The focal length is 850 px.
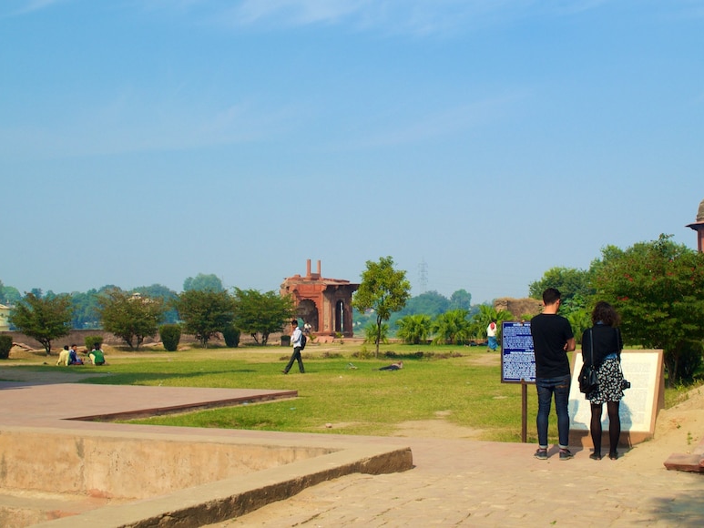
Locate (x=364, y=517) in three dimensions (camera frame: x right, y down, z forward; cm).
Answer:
(8, 165, 553)

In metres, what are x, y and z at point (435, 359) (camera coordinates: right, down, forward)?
(3.29, 3.73, 33.24)

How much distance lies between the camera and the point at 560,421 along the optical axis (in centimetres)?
849

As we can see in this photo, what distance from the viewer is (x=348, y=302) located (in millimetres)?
62664

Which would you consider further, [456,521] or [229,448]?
[229,448]

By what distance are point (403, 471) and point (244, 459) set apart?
5.11ft

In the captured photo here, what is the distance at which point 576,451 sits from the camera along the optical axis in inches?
348

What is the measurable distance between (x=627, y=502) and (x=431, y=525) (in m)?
1.58

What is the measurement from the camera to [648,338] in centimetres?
1870

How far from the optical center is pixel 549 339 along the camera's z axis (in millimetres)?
8507

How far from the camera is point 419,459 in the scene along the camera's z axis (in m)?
8.32

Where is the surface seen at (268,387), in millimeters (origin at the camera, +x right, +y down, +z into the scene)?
(-1797, 2647, 18227)

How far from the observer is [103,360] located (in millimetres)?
29719

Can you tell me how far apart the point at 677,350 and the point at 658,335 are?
1107 mm

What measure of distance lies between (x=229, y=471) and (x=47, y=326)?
3561cm

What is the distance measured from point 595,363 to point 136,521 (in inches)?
200

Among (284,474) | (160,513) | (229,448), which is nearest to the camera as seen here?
(160,513)

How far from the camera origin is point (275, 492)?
239 inches

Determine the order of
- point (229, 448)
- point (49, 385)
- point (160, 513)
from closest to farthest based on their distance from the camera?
point (160, 513) < point (229, 448) < point (49, 385)

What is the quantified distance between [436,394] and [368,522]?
11.6m

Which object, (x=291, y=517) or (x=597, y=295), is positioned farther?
(x=597, y=295)

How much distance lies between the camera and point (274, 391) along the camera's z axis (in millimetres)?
15581

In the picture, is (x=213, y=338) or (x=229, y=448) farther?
(x=213, y=338)
